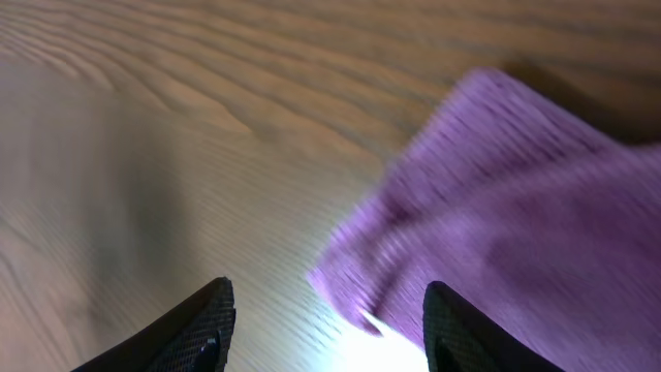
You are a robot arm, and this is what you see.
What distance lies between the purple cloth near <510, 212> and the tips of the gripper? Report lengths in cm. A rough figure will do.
7 cm
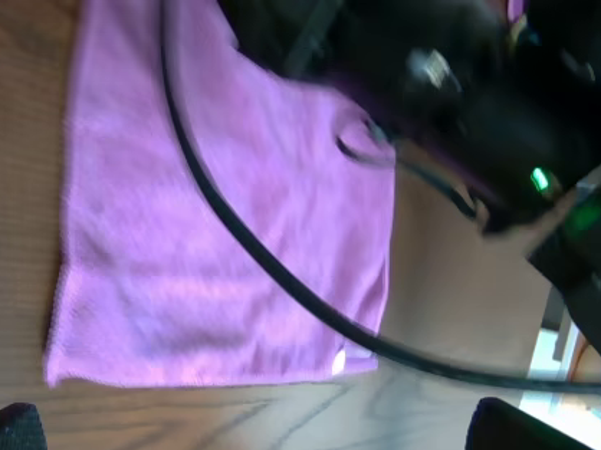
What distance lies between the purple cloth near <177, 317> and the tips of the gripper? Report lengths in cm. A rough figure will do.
18 cm
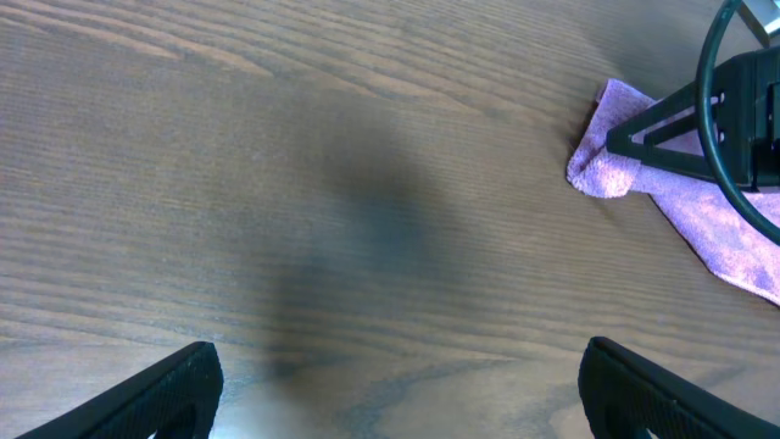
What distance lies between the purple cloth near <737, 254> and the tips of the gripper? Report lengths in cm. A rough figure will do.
36 cm
